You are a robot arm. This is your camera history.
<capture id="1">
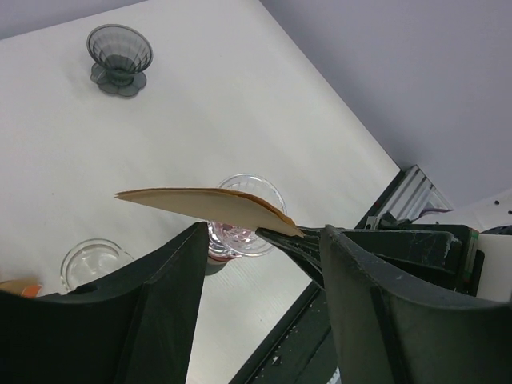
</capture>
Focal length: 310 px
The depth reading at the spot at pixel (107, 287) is 7.4 cm.
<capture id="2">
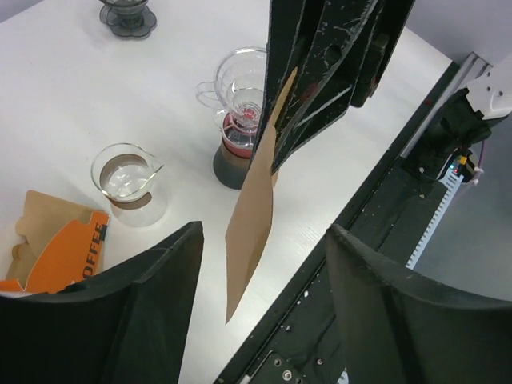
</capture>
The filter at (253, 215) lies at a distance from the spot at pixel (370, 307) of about 8.7 cm.
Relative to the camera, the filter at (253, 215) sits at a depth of 16.4 cm.
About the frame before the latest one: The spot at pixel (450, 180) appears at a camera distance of 85.4 cm.
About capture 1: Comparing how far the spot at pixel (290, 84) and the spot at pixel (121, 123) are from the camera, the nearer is the spot at pixel (121, 123).
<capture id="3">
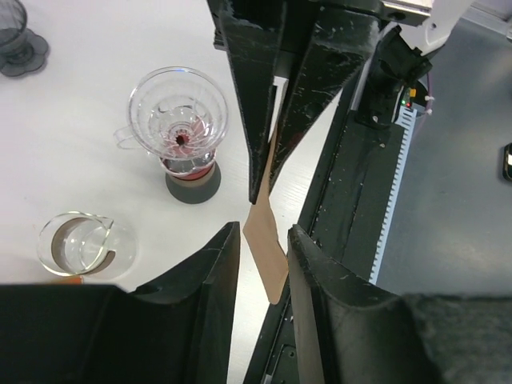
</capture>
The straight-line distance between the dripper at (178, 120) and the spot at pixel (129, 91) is 22.9 cm.
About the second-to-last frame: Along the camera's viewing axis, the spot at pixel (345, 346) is 11.2 cm out.
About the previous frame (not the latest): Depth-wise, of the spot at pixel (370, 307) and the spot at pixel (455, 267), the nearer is the spot at pixel (370, 307).
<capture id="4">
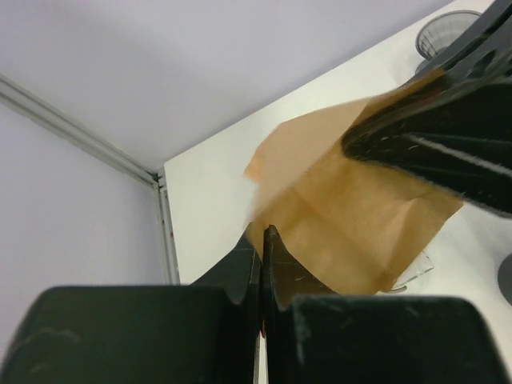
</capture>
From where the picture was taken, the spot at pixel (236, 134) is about 71.6 cm away.
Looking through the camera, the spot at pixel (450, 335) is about 3.1 cm away.
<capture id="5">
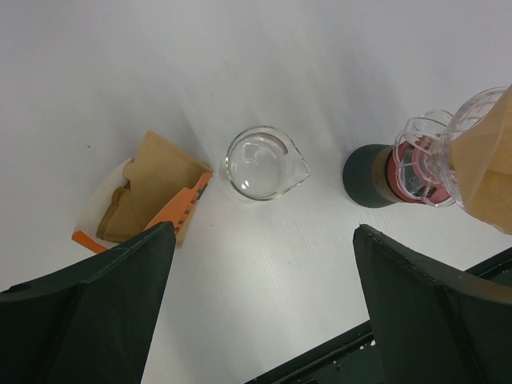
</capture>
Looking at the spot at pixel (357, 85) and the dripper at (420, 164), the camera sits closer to the dripper at (420, 164).
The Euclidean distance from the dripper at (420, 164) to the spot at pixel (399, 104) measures 20.2 cm.
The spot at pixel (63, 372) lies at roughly 7.3 cm from the camera.
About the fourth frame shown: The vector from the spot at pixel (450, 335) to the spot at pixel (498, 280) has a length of 48.9 cm.
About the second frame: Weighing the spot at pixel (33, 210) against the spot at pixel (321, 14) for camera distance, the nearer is the spot at pixel (321, 14).
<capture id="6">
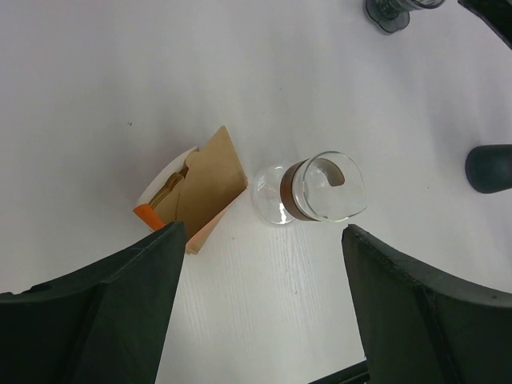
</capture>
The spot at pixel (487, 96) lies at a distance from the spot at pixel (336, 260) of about 46.3 cm.
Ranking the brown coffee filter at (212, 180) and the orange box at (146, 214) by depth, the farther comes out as the brown coffee filter.
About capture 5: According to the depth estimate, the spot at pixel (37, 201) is 39.9 cm from the camera.
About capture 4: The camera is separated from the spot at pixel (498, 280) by 40.7 cm.
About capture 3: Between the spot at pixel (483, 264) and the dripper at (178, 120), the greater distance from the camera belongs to the spot at pixel (483, 264).
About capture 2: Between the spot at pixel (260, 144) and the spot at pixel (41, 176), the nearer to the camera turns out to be the spot at pixel (260, 144).
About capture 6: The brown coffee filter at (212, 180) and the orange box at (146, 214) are 11.2 cm apart.
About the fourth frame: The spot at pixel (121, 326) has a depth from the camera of 3.2 cm.
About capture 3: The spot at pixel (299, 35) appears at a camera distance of 11.8 cm.
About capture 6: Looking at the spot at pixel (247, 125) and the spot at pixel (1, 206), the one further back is the spot at pixel (247, 125).
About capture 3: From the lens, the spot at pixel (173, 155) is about 33.5 cm away.
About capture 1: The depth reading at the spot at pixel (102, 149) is 55.2 cm.
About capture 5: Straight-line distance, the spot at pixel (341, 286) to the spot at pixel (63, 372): 41.6 cm.
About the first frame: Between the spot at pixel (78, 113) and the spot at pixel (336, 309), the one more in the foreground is the spot at pixel (336, 309).
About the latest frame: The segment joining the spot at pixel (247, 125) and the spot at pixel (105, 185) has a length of 19.7 cm.
